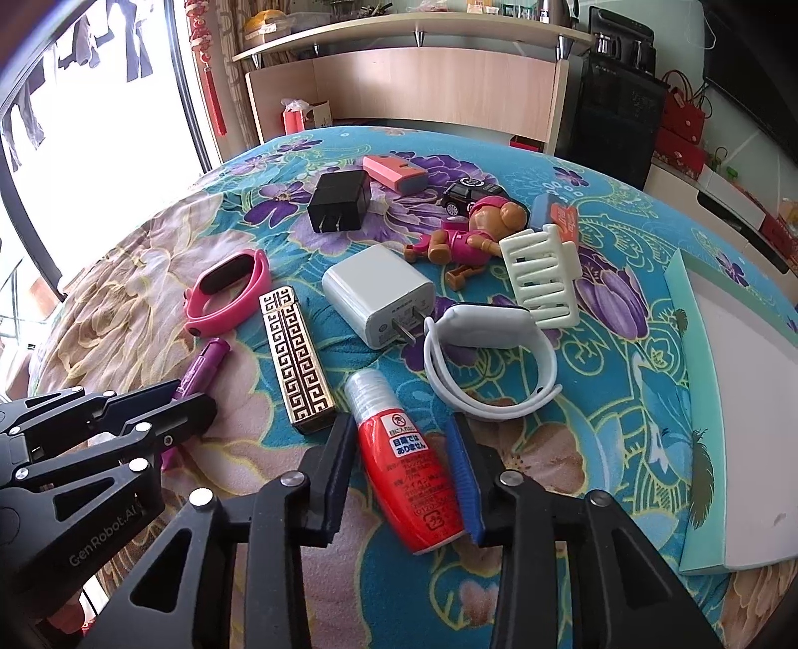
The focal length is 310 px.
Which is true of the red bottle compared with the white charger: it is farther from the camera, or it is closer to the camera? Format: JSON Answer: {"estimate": "closer"}
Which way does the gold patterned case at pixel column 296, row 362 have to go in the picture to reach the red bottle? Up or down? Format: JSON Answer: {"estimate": "down"}
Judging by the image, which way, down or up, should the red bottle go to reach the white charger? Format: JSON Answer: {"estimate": "up"}
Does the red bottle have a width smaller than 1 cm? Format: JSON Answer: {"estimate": false}
